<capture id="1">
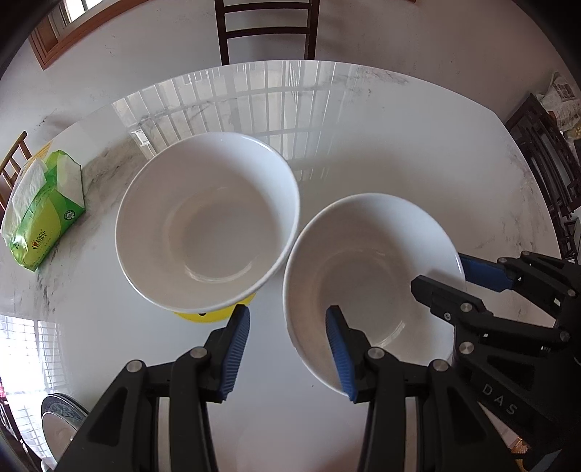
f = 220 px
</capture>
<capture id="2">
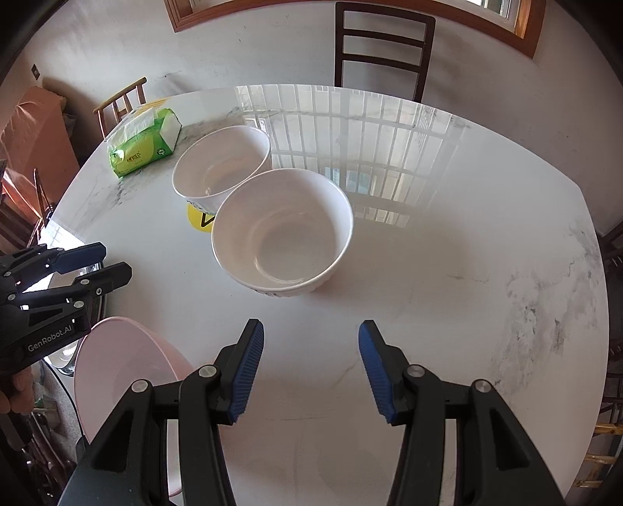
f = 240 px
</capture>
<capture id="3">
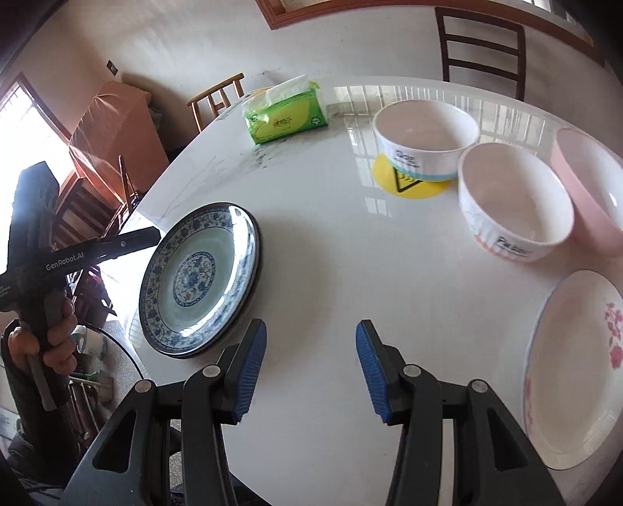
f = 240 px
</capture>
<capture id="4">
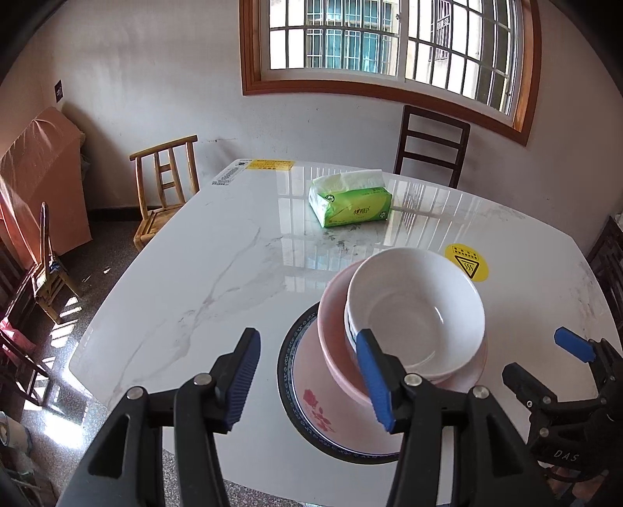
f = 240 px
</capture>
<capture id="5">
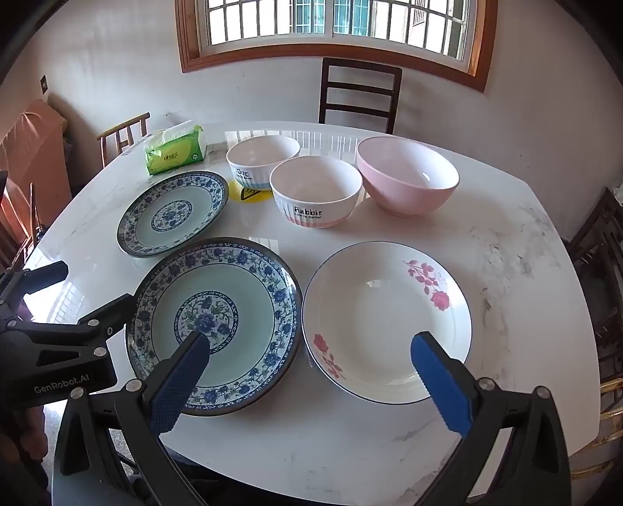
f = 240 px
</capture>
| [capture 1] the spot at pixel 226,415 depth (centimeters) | 13 |
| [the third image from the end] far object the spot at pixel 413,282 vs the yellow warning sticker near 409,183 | yellow warning sticker near 409,183 |
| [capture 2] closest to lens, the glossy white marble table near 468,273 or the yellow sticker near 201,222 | glossy white marble table |
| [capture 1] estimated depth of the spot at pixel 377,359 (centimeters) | 7 |
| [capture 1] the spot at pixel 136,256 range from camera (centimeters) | 11 |
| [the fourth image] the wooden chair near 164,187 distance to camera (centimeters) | 110 |
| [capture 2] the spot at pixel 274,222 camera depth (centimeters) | 24 |
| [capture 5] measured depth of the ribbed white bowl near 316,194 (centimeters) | 35 |
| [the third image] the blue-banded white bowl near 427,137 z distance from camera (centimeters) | 24 |
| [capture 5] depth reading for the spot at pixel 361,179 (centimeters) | 28 |
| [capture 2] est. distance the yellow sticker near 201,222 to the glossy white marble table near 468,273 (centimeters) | 31 |
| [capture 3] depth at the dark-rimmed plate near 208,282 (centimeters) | 26 |
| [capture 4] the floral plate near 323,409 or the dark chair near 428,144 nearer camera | floral plate |
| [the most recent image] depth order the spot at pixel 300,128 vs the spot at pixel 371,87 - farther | spot at pixel 371,87 |
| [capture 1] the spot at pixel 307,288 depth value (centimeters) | 14 |
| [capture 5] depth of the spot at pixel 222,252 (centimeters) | 27 |
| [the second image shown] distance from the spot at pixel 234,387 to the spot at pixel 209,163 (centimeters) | 27 |
